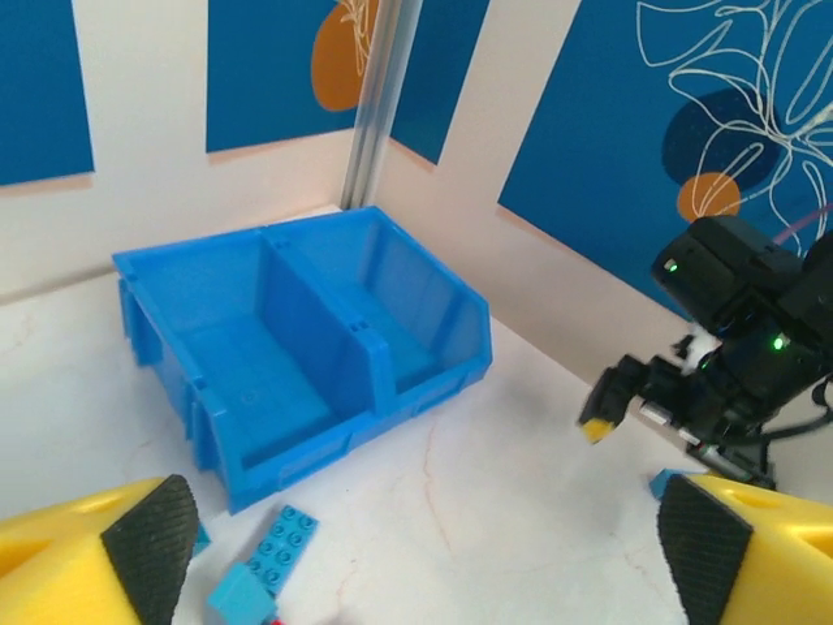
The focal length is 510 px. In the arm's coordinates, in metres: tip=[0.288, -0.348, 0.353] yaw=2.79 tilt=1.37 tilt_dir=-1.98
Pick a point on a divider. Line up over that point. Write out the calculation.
Divider: at (319, 306)
Where the gripper would land: below the picture
Offset right in the picture: about -0.037 m
Offset up in the picture: about 0.335 m
Picture right, in the arm's axes = (cos(yaw), sin(yaw)) = (cos(2.79), sin(2.79)) = (-0.939, 0.344)
Picture up, in the arm's axes = (-sin(yaw), cos(yaw)) = (-0.344, -0.939)
Move = offset right * picture right + offset up * picture up = -0.037 * (-0.939, 0.344) + 0.335 * (-0.344, -0.939) = (-0.080, -0.327) m
Target = tip + move = (0.288, -0.348) + (-0.080, -0.327) = (0.208, -0.675) m
Length of the move = sqrt((-0.080)^2 + (-0.327)^2) = 0.337 m
Lined up before moving (within 0.02 m)? 0.337 >= 0.02, so no
